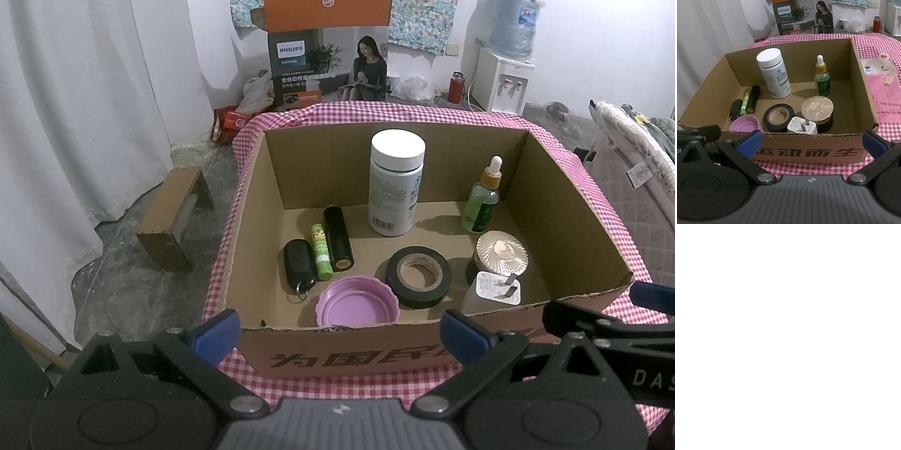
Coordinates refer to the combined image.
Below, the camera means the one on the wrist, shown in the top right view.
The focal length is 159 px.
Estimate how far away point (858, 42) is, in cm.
51.7
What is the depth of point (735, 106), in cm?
35.4
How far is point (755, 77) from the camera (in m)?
0.403
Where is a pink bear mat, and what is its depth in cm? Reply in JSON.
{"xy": [886, 92], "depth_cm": 37.1}
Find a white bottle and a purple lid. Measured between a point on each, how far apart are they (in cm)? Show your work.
White bottle: at (774, 75), depth: about 32.8 cm
Purple lid: at (746, 124), depth: about 31.3 cm
Gap in the image plane: about 11.8 cm
Depth gap = 32.8 - 31.3 = 1.5 cm
Total distance = sqrt(gap in the image plane^2 + depth gap^2) = sqrt(11.8^2 + 1.5^2) = 11.9 cm
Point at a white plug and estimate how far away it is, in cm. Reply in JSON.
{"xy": [802, 127], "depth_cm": 26.9}
